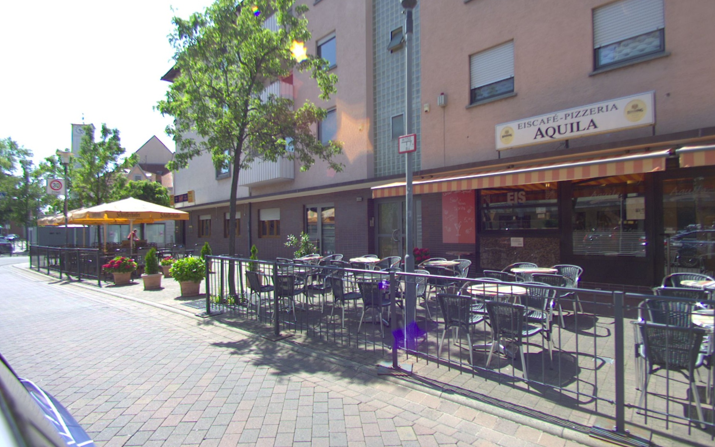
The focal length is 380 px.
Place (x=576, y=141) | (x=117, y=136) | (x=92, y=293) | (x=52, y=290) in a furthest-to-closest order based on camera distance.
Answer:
(x=117, y=136)
(x=52, y=290)
(x=92, y=293)
(x=576, y=141)

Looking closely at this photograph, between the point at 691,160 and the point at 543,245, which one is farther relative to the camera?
the point at 543,245

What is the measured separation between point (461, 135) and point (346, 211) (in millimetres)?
4933

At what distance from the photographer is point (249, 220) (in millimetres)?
18538

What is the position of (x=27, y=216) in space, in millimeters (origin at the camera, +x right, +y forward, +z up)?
(-28804, 32533, 566)

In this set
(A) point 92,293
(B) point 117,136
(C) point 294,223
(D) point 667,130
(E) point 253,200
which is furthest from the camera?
(B) point 117,136

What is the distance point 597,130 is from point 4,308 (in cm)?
1209

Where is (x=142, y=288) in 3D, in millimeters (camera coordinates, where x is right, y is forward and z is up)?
(-5536, 9668, -1626)

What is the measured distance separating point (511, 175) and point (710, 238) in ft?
14.8

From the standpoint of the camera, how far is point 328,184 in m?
13.0

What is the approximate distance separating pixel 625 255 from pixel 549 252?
1.44 meters

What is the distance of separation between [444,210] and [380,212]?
3.06 metres

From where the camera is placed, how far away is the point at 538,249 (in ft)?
28.7

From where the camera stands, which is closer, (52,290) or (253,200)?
(52,290)

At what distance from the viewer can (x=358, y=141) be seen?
1312 centimetres

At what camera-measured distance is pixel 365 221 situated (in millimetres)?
12826

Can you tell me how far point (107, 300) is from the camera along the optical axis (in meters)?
8.36

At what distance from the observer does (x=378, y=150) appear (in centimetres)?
1290

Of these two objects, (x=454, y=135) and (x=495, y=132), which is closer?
(x=495, y=132)

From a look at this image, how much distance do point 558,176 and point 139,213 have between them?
13.3 m

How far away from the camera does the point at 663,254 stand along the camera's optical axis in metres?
7.45

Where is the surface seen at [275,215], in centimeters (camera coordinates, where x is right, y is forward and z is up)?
(-374, 1713, 33)

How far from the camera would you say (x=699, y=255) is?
7771 millimetres
